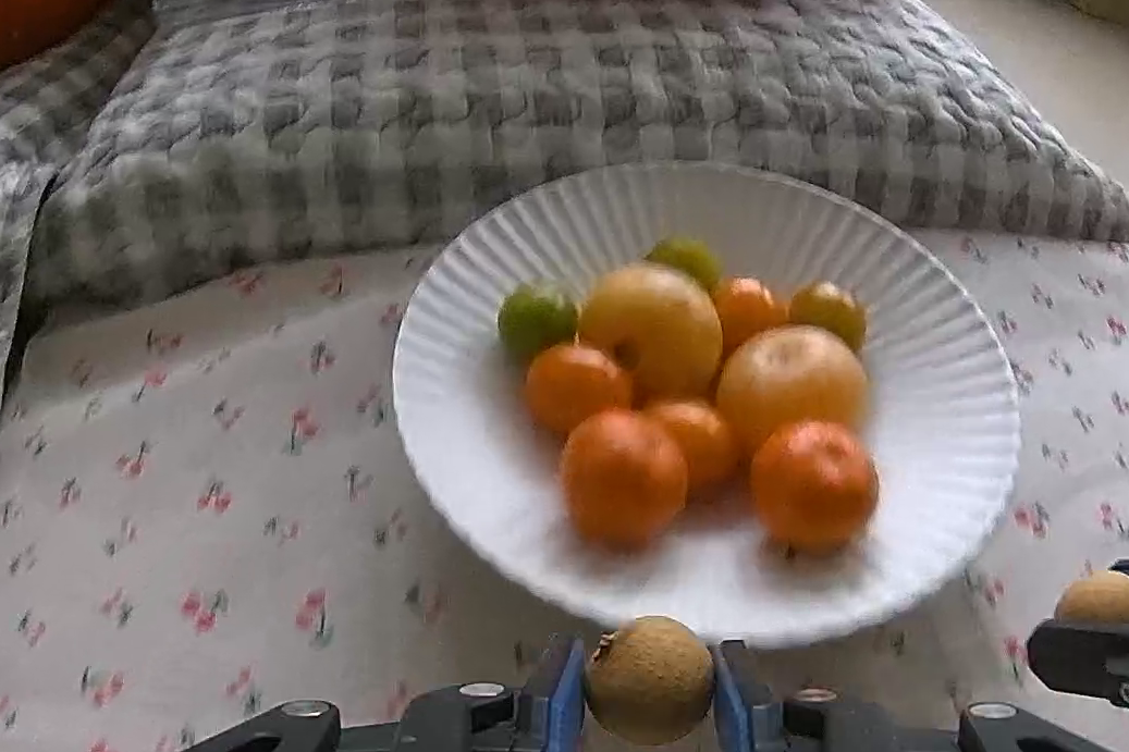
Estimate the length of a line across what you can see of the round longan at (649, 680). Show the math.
Actual span: about 2.4 cm
Edges: (649, 616), (649, 746)
Span in pixels = 746 - 616 = 130 px
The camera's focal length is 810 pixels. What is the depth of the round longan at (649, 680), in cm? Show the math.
Depth = focal length * actual span / span in pixels = 810 * 2.4 / 130 = 15.0 cm
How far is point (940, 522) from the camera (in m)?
0.237
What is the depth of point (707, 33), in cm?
36.5
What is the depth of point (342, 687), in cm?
23.0
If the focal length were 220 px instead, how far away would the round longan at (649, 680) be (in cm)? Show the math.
Depth = focal length * actual span / span in pixels = 220 * 2.4 / 130 = 4.1 cm
